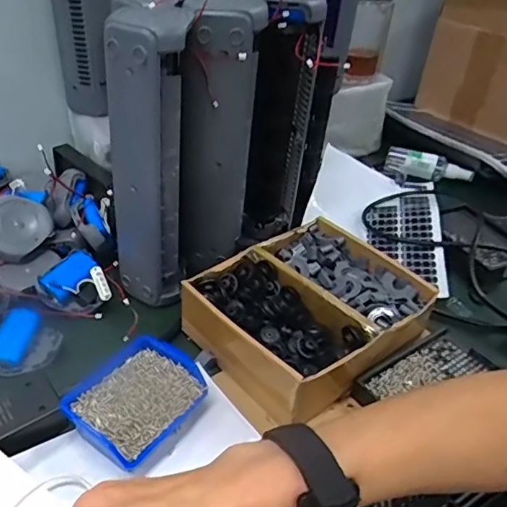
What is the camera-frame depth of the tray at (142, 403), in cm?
47.4
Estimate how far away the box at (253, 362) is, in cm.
55.9
